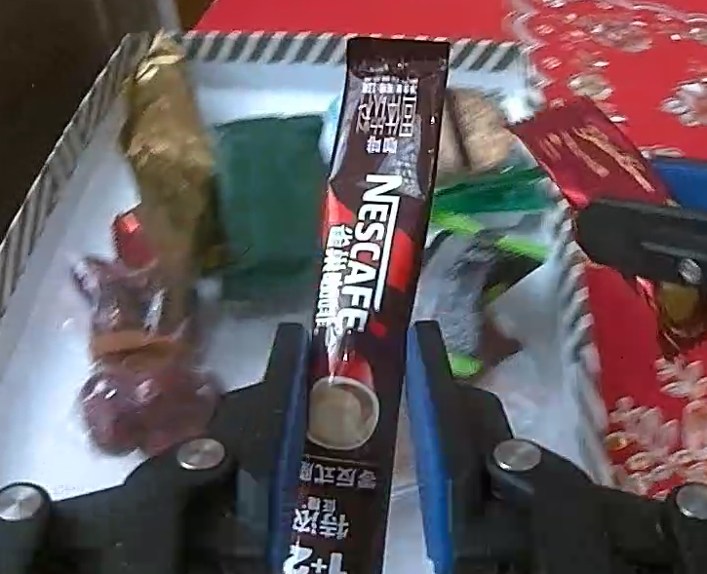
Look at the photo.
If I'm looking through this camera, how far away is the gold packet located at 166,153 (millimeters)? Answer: Depth: 232mm.
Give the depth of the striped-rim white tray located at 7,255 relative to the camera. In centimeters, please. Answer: Roughly 21.7cm.
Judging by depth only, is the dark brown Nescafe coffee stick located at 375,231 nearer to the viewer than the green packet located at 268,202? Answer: yep
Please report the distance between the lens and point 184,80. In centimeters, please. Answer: About 27.8cm from the camera.
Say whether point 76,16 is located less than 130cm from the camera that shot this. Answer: yep
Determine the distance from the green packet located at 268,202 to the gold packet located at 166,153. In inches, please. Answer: Roughly 1.9in.
